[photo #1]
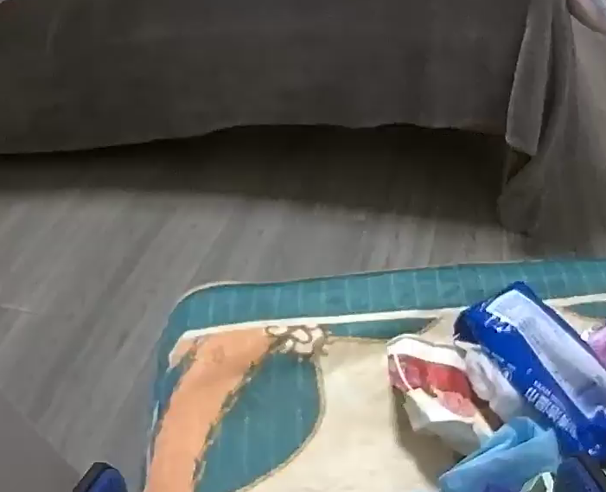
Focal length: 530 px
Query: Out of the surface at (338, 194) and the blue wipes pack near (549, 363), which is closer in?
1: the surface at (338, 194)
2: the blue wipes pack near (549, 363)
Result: 2
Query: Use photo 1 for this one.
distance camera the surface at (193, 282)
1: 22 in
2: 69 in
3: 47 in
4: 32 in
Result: 4
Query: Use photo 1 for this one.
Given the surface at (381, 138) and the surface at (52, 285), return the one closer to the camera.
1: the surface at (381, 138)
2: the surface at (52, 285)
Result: 2
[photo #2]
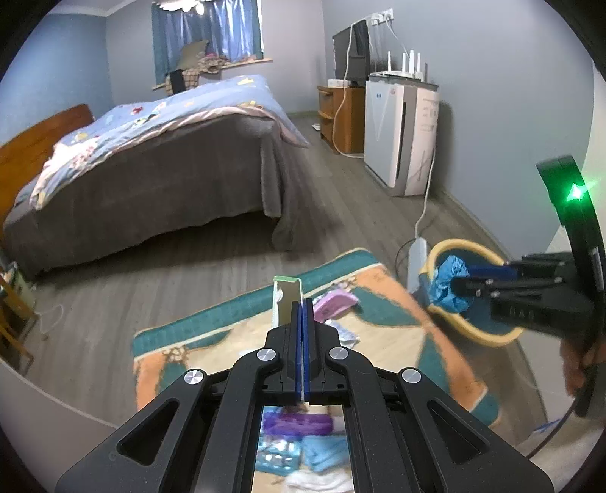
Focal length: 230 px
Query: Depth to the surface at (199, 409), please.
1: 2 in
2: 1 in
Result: 1
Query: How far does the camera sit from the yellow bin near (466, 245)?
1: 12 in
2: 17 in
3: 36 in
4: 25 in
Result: 2
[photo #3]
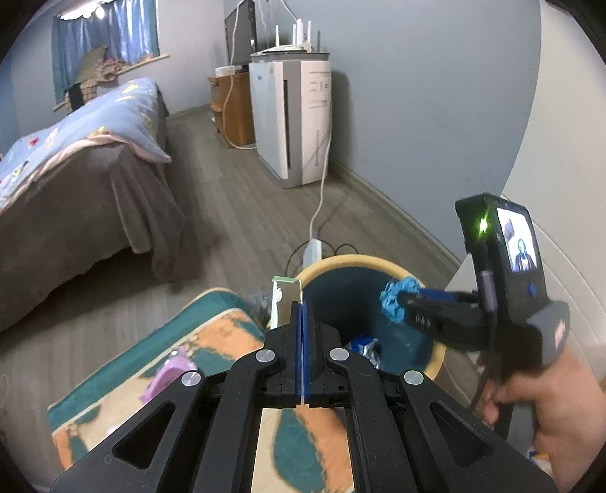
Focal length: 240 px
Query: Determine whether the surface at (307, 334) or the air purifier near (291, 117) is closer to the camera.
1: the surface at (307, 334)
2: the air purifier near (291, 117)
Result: 1
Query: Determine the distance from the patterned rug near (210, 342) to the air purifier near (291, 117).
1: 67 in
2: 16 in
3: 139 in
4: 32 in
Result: 4
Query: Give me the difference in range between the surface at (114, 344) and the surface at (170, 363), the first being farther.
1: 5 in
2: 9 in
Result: 2
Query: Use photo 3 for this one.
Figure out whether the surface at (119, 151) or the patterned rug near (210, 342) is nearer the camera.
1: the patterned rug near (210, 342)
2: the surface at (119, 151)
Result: 1
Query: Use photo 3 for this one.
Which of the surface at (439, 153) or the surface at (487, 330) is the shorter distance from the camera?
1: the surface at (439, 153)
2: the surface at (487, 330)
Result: 2
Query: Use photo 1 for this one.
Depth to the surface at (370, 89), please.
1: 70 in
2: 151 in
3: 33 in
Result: 3
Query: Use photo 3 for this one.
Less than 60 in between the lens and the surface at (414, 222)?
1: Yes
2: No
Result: 1
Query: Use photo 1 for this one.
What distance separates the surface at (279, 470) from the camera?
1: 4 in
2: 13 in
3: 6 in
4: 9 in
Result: 2
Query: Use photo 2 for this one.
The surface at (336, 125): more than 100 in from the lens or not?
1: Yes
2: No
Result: 2
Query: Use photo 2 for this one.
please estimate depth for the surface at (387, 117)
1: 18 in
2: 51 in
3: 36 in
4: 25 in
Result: 3
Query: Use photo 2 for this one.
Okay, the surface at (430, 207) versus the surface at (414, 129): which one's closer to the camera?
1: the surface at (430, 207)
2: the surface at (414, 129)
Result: 2
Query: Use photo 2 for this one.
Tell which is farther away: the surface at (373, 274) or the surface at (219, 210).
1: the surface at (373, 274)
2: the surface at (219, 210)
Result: 2
